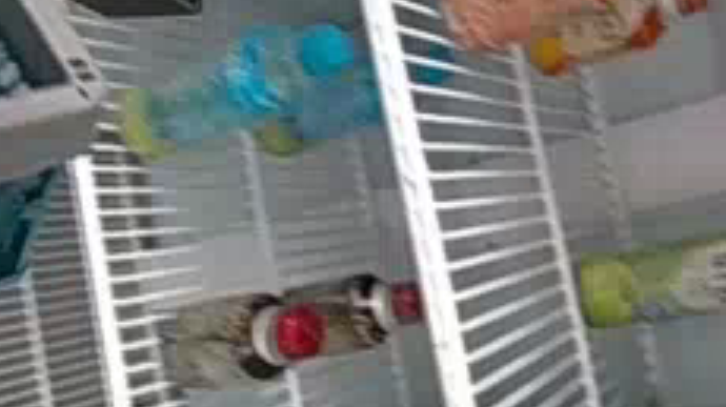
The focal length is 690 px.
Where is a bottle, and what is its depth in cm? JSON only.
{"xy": [699, 276], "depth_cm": 45.6}
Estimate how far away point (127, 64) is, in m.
0.584
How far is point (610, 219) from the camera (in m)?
0.645
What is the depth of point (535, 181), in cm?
70.4
